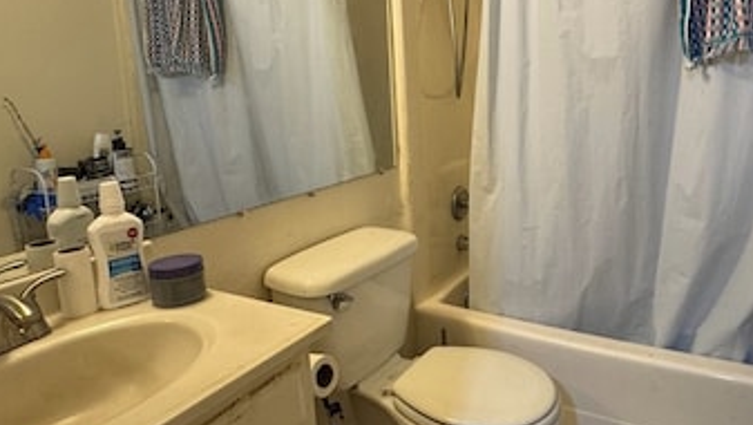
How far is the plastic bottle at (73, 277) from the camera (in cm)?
97.9
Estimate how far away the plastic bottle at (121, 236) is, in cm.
101.5
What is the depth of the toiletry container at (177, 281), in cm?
101.4
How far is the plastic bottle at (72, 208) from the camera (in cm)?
100.4
